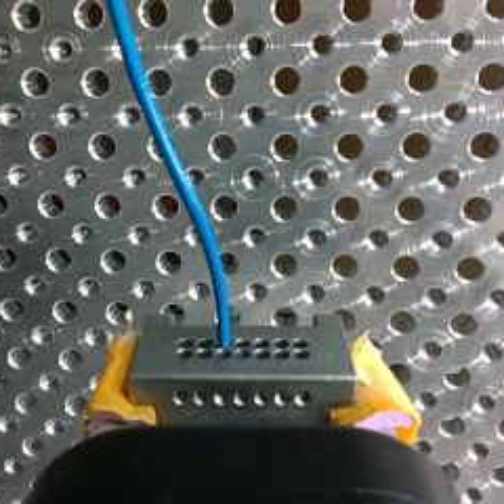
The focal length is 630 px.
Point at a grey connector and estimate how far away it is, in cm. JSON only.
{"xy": [242, 358], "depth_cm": 12.8}
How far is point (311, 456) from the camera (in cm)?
8.3
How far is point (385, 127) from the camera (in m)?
0.196
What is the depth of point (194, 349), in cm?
12.9
